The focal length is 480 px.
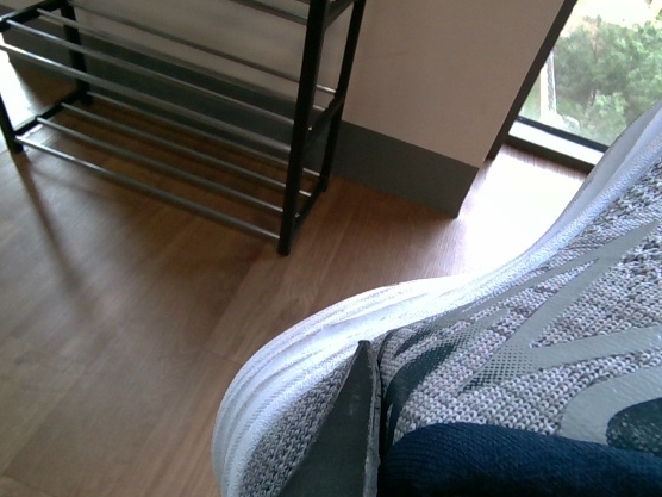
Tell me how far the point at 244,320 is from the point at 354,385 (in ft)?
2.09

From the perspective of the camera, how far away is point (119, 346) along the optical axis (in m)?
0.64

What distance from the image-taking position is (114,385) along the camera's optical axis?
1.984ft

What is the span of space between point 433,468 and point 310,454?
0.02 meters

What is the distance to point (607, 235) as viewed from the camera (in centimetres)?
10.0

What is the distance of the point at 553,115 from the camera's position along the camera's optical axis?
1076mm

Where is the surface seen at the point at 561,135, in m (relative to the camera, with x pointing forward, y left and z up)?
(1.101, -0.547, 0.269)

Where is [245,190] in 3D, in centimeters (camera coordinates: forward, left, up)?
(88.8, 15.7, 10.8)

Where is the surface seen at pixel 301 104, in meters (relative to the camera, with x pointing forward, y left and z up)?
(0.590, 0.036, 0.179)

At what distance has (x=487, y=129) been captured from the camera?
78.9cm

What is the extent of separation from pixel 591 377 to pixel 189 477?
577 mm

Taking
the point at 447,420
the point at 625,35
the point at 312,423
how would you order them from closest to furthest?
the point at 447,420 → the point at 312,423 → the point at 625,35

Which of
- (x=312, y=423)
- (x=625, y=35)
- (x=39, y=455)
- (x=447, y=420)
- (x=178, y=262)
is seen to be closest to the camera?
(x=447, y=420)

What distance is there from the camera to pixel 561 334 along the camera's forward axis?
74mm

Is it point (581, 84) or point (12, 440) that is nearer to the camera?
point (12, 440)

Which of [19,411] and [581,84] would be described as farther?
[581,84]

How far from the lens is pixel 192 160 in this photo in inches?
36.31

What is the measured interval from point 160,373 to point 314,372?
22.53 inches

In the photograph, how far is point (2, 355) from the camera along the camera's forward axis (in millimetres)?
616

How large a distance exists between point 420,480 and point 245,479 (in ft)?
0.17

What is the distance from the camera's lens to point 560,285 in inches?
3.40

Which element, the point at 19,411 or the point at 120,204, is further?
the point at 120,204

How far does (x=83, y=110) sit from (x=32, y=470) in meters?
0.69
